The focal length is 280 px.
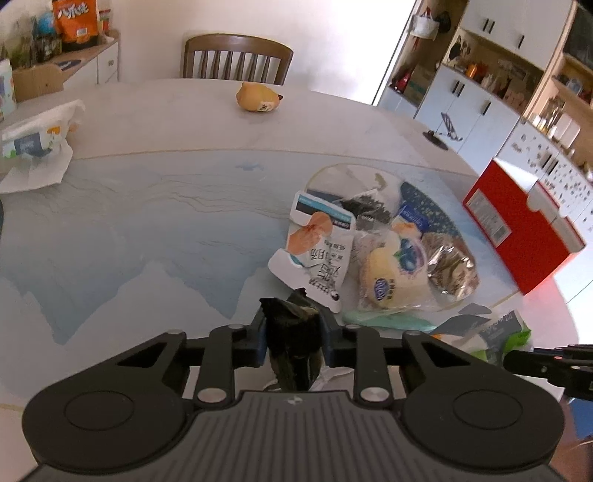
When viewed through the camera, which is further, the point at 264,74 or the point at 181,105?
the point at 264,74

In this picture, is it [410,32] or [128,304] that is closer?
[128,304]

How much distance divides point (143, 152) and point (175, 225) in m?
0.13

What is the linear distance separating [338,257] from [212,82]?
0.46 metres

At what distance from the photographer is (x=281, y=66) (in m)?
0.98

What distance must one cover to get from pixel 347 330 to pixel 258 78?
3.973 feet

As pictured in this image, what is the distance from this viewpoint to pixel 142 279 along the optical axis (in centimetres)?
19.4

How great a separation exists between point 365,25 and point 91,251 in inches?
54.16

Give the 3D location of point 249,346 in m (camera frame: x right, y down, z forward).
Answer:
(-0.016, 0.035, 0.092)

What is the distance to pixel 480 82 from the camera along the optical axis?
177.8cm

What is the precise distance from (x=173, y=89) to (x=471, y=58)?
2842mm

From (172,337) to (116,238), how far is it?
170 mm

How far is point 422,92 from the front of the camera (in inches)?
87.34

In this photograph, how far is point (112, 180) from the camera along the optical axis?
24.8cm

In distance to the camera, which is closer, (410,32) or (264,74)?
(264,74)

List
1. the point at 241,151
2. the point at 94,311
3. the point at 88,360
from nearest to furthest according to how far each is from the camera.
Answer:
the point at 88,360, the point at 94,311, the point at 241,151

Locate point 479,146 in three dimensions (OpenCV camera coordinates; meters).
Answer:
(1.504, -0.812, 1.778)

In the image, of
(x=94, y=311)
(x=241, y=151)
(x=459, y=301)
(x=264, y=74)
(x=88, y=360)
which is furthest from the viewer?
(x=264, y=74)

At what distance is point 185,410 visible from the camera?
0.172 ft

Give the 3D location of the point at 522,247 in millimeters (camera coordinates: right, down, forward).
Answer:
(351, 1, 321)

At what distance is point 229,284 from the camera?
0.21 meters

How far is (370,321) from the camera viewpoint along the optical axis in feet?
0.71

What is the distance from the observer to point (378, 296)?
212 millimetres
